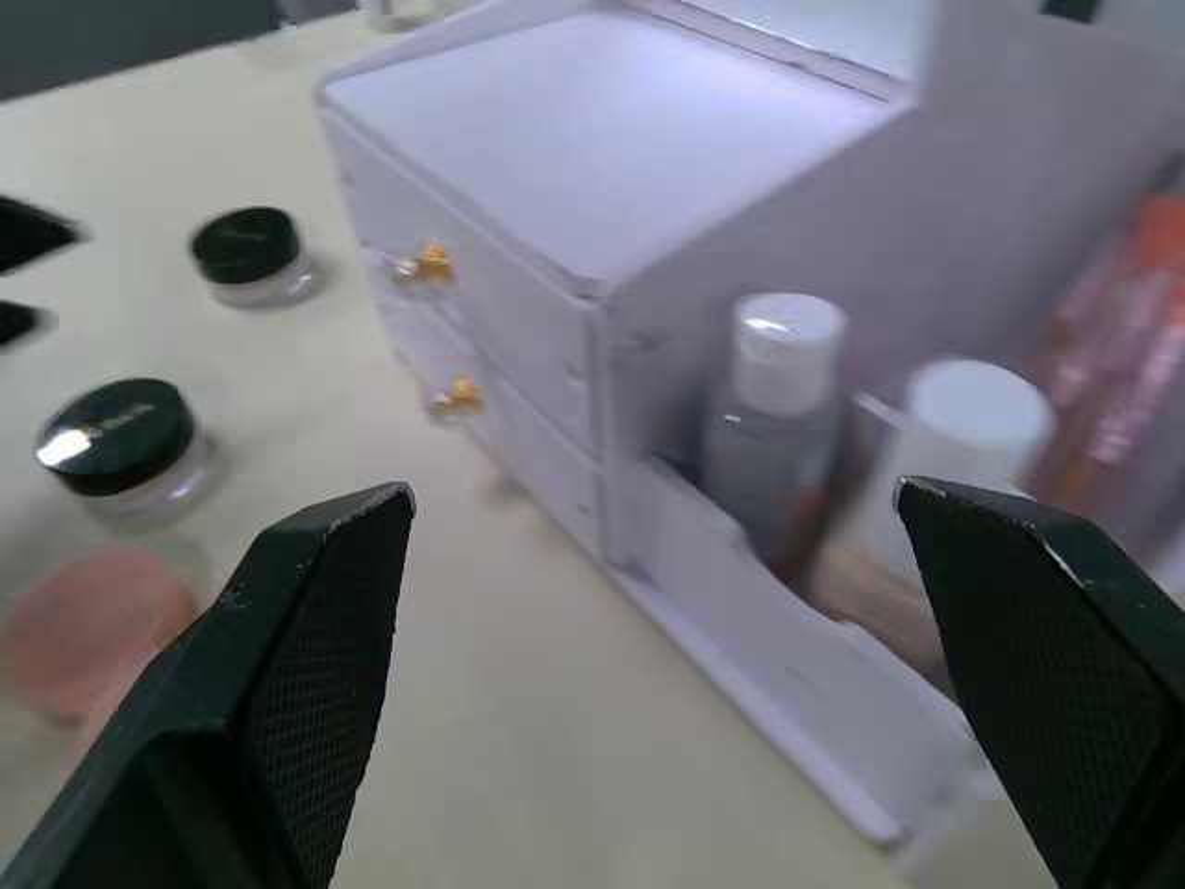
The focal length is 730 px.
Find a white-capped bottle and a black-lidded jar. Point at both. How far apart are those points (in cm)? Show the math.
White-capped bottle: pixel (774, 417), depth ≈ 16.9 cm
Black-lidded jar: pixel (124, 445), depth ≈ 26.6 cm
Difference across the image ≈ 21.5 cm
Depth difference = 26.6 - 16.9 = 9.7 cm
Total distance = sqrt(difference across the image^2 + depth difference^2) = sqrt(21.5^2 + 9.7^2) = 23.6 cm
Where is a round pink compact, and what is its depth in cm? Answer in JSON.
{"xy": [113, 606], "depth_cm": 23.4}
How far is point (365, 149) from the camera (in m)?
0.232
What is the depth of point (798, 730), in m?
0.196
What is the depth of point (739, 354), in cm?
16.6
